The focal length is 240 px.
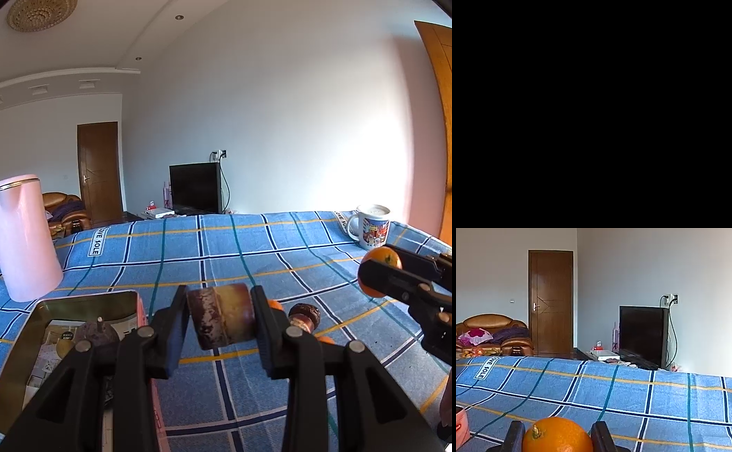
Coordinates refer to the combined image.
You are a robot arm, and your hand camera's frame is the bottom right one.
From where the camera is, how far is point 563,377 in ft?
1.609

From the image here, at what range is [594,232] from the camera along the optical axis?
11.379ft

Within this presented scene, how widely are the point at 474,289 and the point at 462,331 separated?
0.929 m

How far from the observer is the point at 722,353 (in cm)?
130.5

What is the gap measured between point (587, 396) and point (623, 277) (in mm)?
2361

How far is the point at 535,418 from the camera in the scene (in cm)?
37.5

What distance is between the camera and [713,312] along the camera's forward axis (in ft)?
4.521

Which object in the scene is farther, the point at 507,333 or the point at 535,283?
the point at 535,283

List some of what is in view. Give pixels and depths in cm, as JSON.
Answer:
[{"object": "blue checked tablecloth", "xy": [668, 409], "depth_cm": 40.1}]

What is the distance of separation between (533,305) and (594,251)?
1.621 meters

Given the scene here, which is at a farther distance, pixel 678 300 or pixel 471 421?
pixel 678 300

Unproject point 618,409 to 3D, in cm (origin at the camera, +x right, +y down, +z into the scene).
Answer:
(4.6, 12.3, 40.8)

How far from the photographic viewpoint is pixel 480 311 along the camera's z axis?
4.019 m

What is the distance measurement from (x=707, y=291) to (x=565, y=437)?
61.72 inches

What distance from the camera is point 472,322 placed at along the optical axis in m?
3.603

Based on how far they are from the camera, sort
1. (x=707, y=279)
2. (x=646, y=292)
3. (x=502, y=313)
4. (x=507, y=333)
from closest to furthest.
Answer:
(x=707, y=279) → (x=646, y=292) → (x=507, y=333) → (x=502, y=313)

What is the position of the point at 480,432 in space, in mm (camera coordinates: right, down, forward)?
(-170, 139, 310)

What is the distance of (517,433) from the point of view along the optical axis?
94mm
